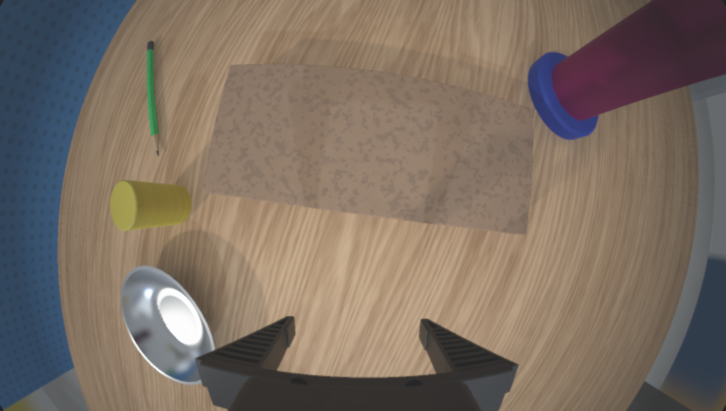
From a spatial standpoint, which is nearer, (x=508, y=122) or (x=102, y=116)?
(x=508, y=122)

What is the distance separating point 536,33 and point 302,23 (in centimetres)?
24.3

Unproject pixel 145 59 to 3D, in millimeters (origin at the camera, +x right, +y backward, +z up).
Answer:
(-246, -183, 165)

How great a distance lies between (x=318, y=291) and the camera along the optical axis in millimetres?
189

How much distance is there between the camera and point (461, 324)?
0.19 meters

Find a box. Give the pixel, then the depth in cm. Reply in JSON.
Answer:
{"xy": [372, 146], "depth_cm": 15.3}

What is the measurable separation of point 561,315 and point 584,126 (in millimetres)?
190

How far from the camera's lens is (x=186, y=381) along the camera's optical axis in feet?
0.52

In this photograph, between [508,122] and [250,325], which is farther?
[250,325]

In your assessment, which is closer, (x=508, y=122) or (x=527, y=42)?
(x=508, y=122)

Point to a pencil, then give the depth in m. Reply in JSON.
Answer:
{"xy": [151, 95], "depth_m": 0.177}

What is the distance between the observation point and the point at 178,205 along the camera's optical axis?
16.7 centimetres

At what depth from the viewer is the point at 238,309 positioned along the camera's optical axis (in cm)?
18.8

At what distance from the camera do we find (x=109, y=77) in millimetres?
181

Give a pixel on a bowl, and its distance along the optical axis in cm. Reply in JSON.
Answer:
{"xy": [165, 323], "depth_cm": 18.3}

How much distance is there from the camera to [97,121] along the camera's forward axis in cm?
18.2

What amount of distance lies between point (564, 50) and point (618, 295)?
1.000 ft

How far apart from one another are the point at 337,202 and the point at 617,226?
0.32m

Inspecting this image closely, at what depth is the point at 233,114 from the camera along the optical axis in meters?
0.15

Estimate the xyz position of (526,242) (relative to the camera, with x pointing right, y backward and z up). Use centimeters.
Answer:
(14.3, -19.2, -3.2)

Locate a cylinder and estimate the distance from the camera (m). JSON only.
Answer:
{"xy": [148, 205], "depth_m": 0.131}
